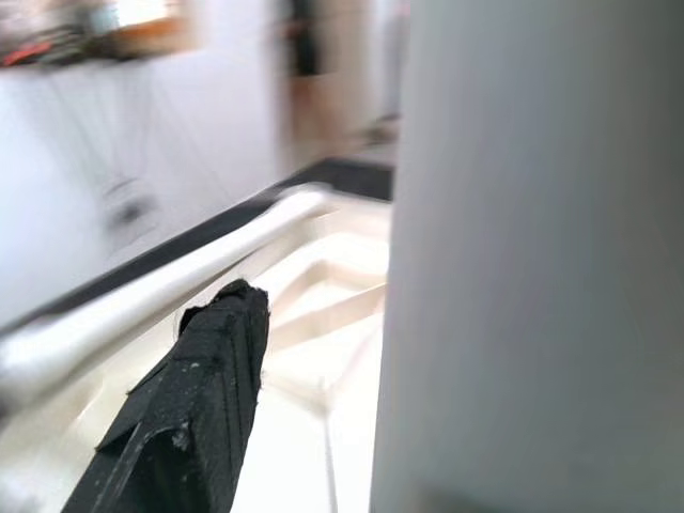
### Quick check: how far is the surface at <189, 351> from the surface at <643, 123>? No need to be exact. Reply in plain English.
~8 cm

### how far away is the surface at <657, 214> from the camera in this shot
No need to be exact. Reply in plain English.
Approximately 7 cm.

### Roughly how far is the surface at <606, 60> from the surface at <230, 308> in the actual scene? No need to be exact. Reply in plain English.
8 cm

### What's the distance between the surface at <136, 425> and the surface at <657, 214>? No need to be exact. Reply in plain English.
My estimate is 9 cm.

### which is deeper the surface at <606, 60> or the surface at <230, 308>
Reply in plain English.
The surface at <230, 308>, it's more distant.

